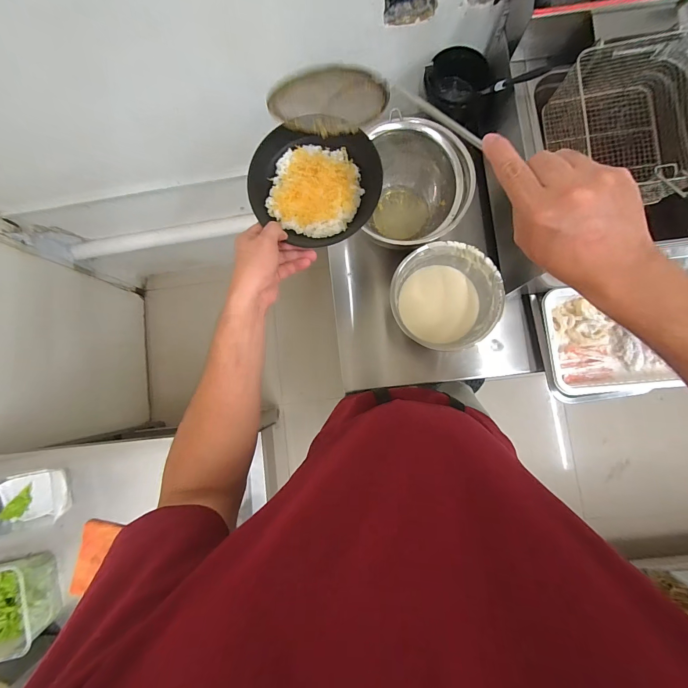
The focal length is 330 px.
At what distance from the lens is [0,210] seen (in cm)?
87.7

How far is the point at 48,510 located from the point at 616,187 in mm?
1027

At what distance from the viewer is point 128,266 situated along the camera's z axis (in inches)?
50.91

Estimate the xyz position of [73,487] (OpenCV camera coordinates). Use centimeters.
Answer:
(-55.7, 29.5, 67.9)

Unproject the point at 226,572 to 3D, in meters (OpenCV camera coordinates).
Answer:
(-0.081, 0.158, 0.229)

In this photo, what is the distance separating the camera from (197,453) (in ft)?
1.175

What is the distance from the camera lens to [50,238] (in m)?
1.013

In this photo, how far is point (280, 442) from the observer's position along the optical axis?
1.393m

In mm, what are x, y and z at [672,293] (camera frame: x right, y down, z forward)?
(239, -36, 239)

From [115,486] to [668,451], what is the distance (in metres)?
1.740

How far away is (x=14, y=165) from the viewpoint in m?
0.832

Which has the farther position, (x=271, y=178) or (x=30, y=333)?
(x=30, y=333)

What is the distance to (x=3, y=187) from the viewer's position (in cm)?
85.4

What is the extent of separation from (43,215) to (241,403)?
3.431 feet

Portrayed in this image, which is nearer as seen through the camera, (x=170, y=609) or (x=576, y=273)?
(x=170, y=609)

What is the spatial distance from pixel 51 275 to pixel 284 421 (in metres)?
0.933

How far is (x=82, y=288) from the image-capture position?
45.11 inches

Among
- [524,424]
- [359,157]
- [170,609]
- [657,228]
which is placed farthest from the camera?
[524,424]

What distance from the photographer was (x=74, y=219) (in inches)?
39.55

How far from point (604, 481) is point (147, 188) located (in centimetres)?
202.8

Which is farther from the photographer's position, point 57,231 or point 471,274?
point 57,231

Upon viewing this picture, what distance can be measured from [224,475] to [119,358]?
3.984 ft

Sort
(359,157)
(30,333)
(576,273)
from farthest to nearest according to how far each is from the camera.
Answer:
(30,333), (359,157), (576,273)
